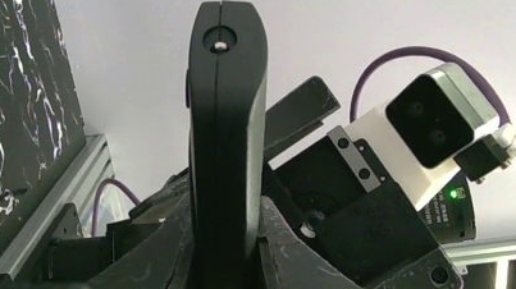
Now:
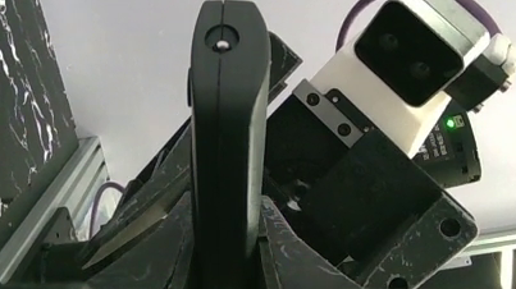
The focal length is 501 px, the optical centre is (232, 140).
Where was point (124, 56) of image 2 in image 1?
[134, 57]
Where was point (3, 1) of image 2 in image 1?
[20, 0]
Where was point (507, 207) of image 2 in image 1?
[505, 218]
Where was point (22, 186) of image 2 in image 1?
[32, 181]
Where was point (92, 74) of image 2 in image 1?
[102, 73]
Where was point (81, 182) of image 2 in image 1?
[87, 179]
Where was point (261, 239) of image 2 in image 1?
on the gripper
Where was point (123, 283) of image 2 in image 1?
on the gripper
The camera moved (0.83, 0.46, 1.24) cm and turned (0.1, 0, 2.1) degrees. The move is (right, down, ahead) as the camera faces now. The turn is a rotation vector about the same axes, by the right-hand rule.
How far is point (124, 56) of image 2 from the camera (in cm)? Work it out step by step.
In image 1: (134, 57)
Lens distortion: small
Corrected for the turn = (134, 57) rotated by (-0.1, 0, -2.1) degrees = (131, 62)
Parallax in x = 131 - 124 = 7 px, too small to triangulate
Depth by eye: about 75.1 cm
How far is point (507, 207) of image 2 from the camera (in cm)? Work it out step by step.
In image 1: (505, 218)
Lens distortion: small
Corrected for the turn = (505, 218) rotated by (-0.1, 0, -2.1) degrees = (508, 209)
Parallax in y = 209 - 207 = 2 px, too small to triangulate
Depth by eye: about 85.4 cm
